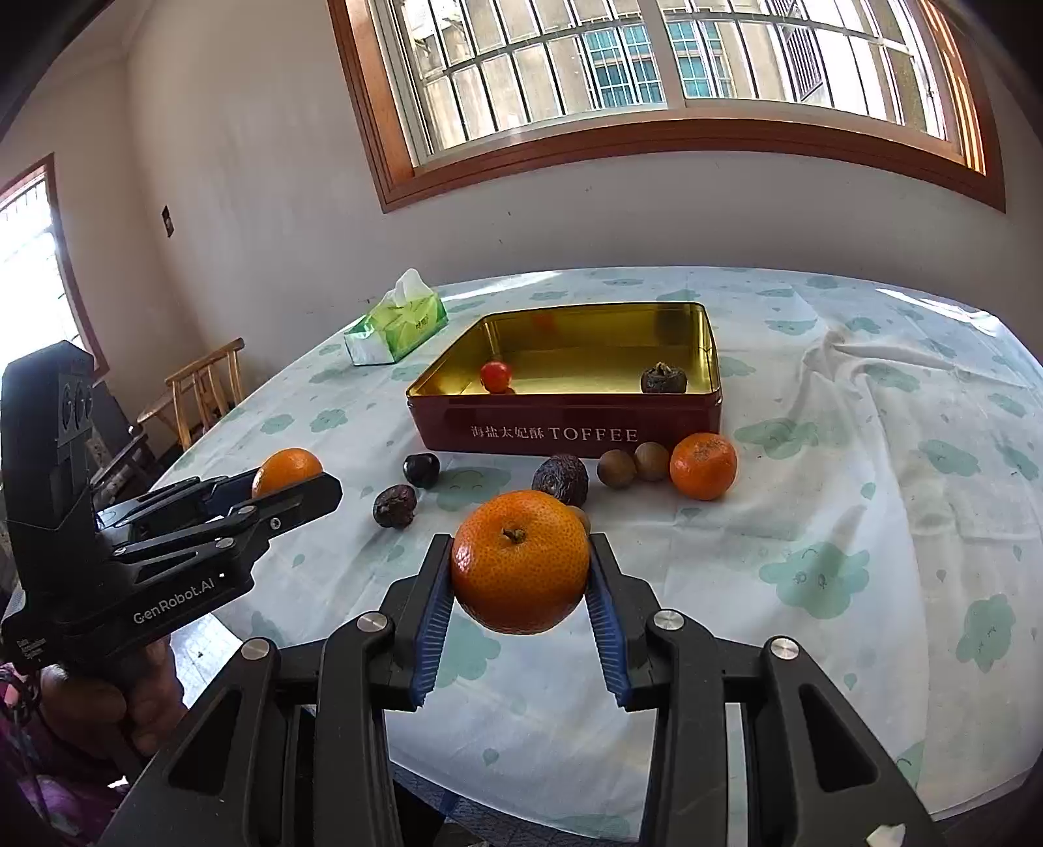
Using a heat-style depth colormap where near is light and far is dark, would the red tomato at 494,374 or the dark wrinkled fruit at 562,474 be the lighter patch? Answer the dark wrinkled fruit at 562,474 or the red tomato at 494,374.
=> The dark wrinkled fruit
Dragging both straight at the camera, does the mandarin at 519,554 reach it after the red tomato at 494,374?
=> No
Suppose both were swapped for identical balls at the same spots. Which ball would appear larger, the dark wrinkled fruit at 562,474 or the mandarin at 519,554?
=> The mandarin
